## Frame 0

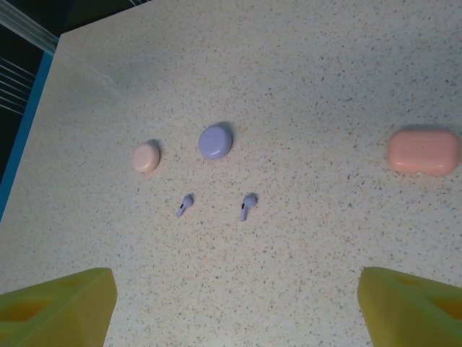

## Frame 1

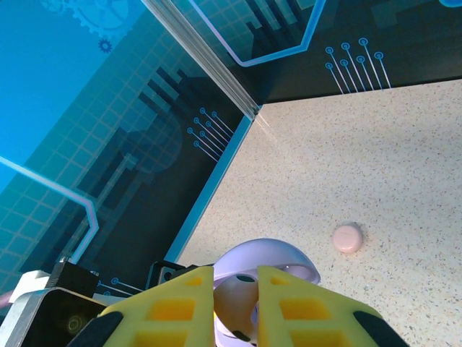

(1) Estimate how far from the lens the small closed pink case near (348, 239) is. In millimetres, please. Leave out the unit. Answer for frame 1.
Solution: 468
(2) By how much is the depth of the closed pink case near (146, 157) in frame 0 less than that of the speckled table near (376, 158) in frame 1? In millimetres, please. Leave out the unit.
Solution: 100
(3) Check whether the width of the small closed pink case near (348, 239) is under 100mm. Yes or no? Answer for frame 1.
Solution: yes
